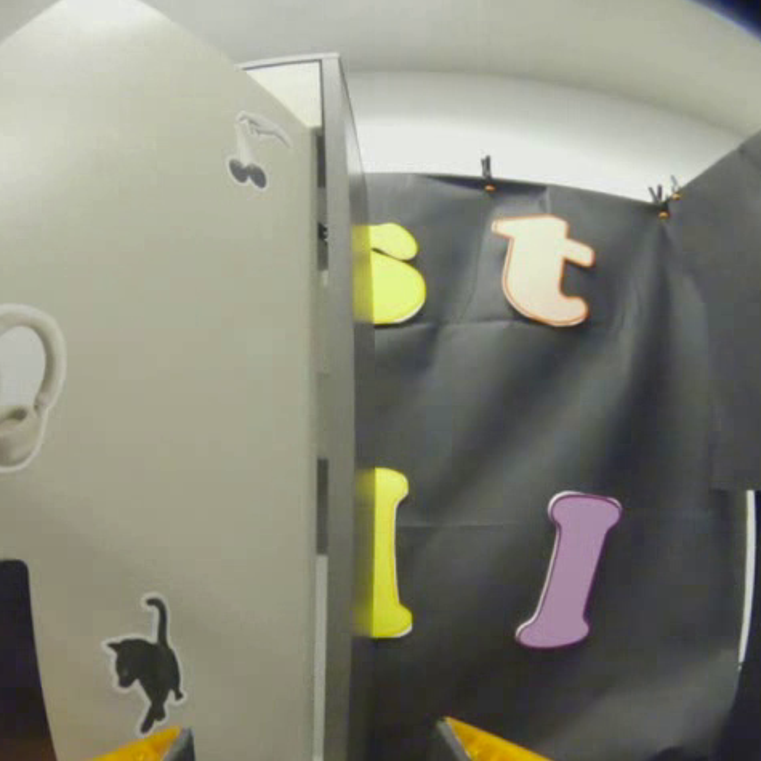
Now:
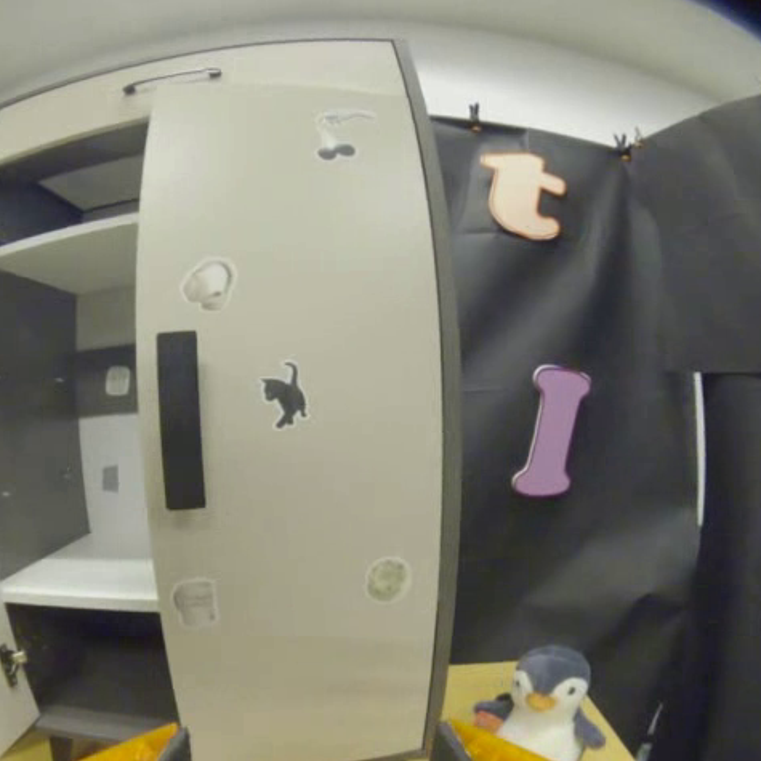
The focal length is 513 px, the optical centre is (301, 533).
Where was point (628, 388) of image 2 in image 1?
[665, 511]
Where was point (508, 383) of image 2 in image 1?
[520, 516]
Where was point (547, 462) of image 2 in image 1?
[561, 608]
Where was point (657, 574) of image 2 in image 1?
[682, 726]
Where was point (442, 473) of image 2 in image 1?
[317, 712]
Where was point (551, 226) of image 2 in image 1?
[577, 308]
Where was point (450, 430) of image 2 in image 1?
[332, 653]
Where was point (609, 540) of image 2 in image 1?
[629, 695]
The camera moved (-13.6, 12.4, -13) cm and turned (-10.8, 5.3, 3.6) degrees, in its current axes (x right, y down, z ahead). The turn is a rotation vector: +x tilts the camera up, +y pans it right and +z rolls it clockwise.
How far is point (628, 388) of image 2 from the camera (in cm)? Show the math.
Same point in image 1: (665, 511)
Lens distortion: too large to triangulate
Depth ≈ 85.3 cm
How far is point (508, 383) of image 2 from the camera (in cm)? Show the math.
Same point in image 1: (520, 516)
Lens distortion: too large to triangulate
Depth ≈ 88.5 cm
